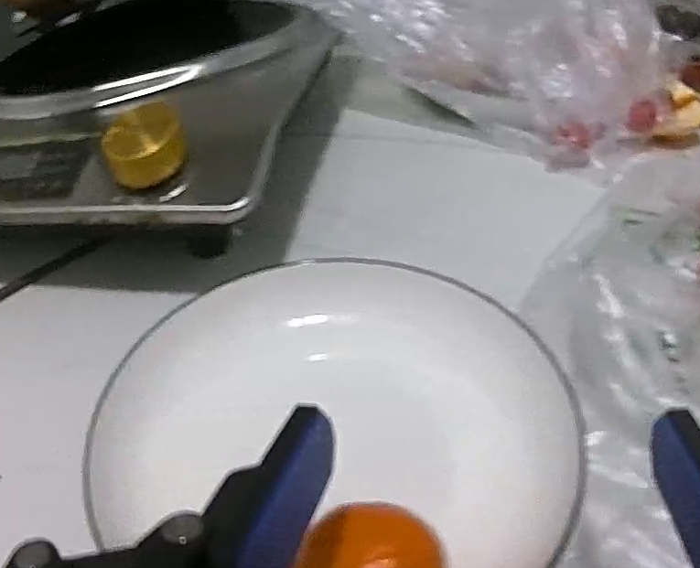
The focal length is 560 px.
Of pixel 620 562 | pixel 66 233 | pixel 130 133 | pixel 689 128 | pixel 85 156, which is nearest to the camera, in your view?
pixel 620 562

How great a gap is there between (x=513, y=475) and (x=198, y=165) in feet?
0.627

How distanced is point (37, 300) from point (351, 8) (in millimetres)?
302

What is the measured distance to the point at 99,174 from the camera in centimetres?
26.3

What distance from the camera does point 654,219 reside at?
10.62 inches

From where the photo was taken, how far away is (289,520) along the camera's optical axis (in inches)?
3.75

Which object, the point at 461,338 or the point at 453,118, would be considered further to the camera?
the point at 453,118

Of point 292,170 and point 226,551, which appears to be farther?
point 292,170

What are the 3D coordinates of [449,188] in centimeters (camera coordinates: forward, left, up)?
(36.3, -6.5, 6.3)

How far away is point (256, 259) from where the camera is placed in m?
0.316

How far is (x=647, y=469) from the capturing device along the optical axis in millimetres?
187

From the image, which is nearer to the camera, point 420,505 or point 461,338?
point 420,505

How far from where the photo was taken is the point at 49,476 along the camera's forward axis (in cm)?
20.9

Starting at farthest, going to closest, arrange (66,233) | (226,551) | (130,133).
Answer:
(66,233) > (130,133) > (226,551)

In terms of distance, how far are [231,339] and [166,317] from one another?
30mm

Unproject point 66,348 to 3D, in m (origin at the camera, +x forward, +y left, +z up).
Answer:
(0.269, 0.152, -0.033)

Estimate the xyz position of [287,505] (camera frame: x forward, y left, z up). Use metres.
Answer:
(0.095, 0.013, -0.039)

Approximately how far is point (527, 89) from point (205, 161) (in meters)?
0.245

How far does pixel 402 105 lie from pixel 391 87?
5.0cm

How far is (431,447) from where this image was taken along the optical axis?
0.206 metres

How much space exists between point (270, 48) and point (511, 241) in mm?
204

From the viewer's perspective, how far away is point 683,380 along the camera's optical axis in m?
0.220

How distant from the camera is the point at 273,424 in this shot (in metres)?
0.218
